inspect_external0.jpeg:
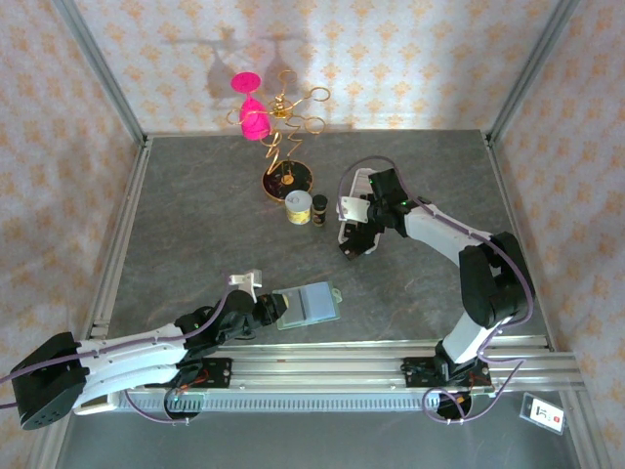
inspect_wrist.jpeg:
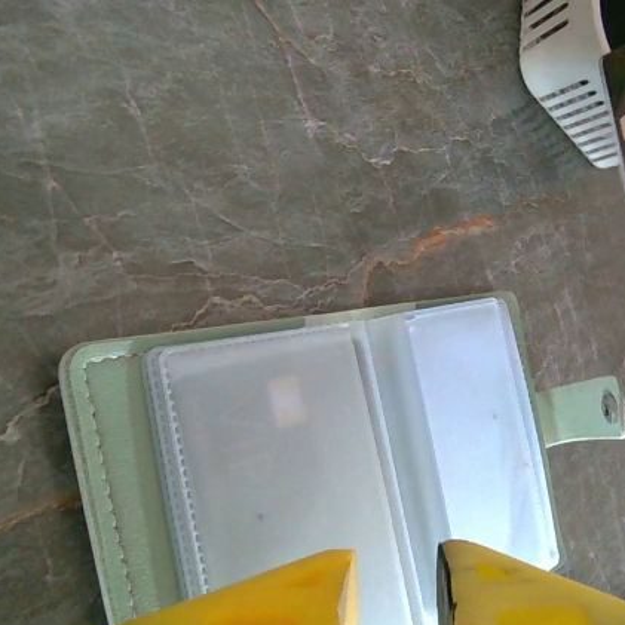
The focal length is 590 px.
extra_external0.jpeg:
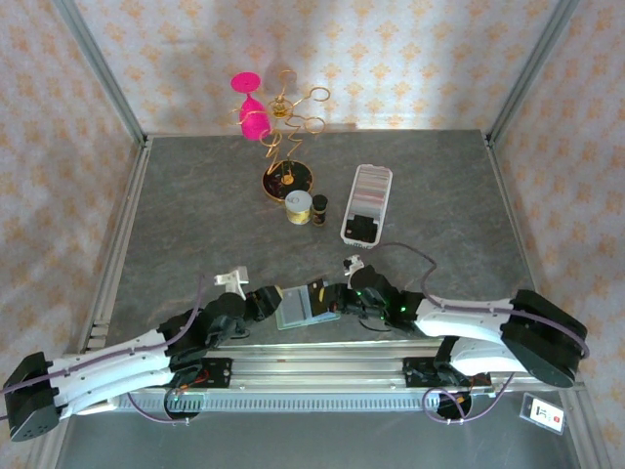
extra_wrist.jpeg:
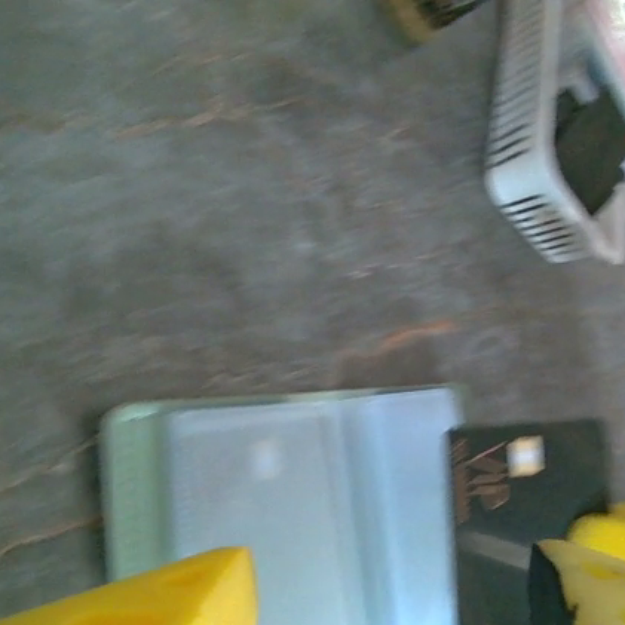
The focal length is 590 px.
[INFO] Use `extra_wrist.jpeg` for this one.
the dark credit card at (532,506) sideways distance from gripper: Right 4cm.
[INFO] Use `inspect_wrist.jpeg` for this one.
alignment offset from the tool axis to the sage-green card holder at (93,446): Left 5cm / up 1cm.
